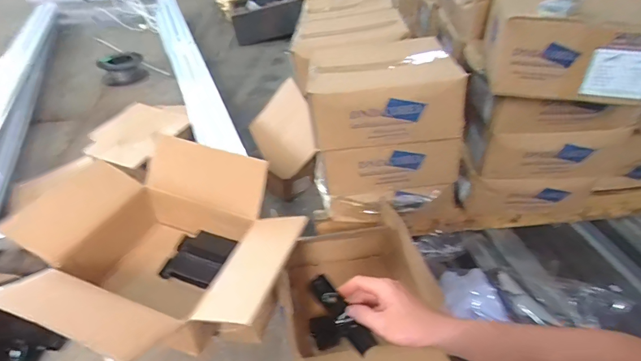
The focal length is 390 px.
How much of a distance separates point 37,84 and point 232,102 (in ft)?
2.99

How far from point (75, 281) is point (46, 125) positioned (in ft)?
4.51

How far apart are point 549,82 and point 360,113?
34.4cm

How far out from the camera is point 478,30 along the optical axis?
0.97 m

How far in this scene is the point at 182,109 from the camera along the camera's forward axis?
149.1 centimetres

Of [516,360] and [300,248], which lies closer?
[516,360]

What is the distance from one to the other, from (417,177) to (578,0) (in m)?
0.46

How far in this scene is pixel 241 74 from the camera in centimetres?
191.3

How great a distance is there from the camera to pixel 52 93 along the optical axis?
75.28 inches

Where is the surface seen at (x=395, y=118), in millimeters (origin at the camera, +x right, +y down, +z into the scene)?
(151, -124, 775)

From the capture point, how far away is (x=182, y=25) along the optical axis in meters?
2.20

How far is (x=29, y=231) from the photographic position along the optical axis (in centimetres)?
101.8

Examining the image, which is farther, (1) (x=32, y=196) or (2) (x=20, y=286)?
(1) (x=32, y=196)

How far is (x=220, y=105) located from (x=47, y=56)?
1.37m

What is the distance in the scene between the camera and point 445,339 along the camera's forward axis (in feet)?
1.51

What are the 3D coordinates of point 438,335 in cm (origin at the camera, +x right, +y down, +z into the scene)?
(14.2, 18.6, 46.4)

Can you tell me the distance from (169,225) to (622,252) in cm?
121.1

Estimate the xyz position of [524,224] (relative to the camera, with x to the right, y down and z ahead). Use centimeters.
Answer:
(58.3, 12.5, 110.6)

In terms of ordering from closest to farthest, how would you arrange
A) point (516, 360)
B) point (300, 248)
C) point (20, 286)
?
point (516, 360), point (20, 286), point (300, 248)

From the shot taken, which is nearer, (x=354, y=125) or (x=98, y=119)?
(x=354, y=125)

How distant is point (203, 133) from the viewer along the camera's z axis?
4.156ft

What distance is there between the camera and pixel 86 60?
2.17 m

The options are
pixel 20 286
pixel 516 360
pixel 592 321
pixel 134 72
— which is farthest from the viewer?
pixel 134 72
